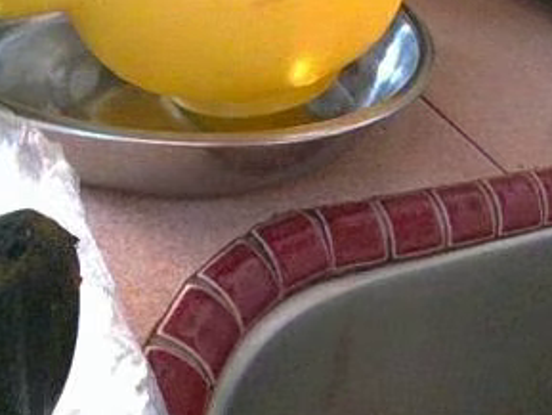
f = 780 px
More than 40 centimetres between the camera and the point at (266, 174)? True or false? False.
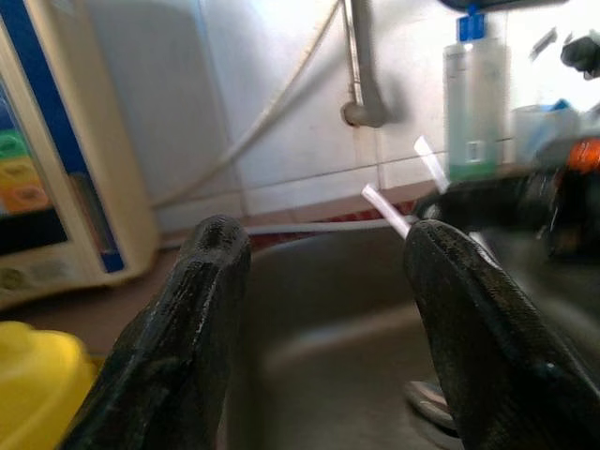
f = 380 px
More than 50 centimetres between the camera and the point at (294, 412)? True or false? False.
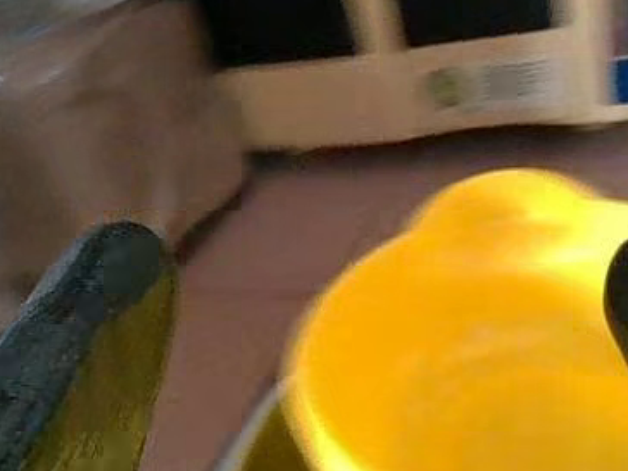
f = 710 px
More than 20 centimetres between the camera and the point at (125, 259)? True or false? False.
